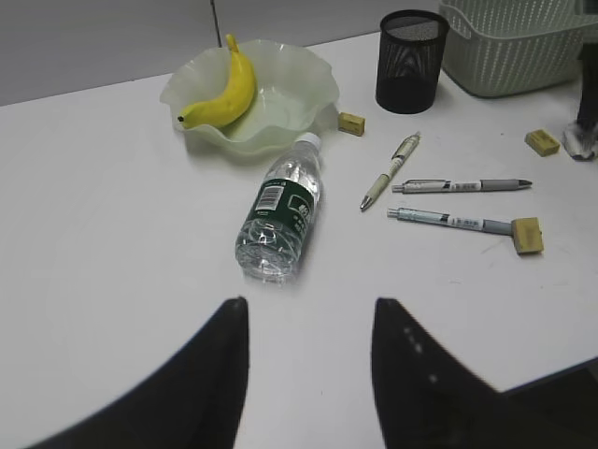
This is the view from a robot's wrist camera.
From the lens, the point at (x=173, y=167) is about 55 centimeters away.
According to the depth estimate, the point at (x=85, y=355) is 39 centimeters from the camera.
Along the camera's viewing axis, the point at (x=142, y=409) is 7 centimeters out.
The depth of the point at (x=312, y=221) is 48 centimeters.
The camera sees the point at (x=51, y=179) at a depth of 55 centimeters.
